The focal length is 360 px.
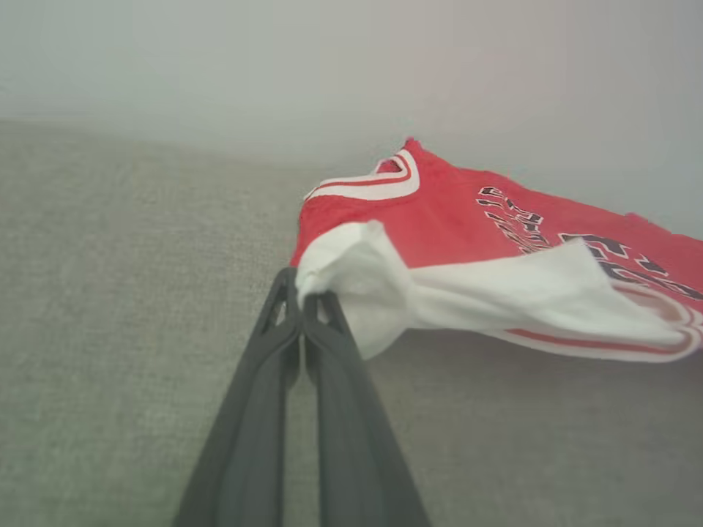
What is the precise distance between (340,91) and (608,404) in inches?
14.58

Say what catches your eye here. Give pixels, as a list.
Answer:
- white sleeve [474,293]

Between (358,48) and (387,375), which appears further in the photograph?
(358,48)

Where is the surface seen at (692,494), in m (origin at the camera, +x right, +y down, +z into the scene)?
(0.163, 0.111, 0.178)

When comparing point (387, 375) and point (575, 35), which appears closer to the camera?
point (387, 375)

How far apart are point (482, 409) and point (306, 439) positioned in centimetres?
8.7

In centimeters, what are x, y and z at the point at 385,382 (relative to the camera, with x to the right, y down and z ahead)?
(1.6, 5.5, 17.2)

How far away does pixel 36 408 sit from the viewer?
0.395ft

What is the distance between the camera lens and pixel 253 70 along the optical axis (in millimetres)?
379

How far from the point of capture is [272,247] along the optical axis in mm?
215

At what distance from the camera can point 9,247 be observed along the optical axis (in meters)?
0.162

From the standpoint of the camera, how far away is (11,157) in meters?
0.212

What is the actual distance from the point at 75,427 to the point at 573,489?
0.668 feet

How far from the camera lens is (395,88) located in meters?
0.407

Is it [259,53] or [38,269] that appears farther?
[259,53]

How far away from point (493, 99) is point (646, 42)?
0.167 meters

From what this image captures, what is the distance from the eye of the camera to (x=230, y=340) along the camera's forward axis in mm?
162

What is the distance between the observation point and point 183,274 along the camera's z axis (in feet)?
0.596
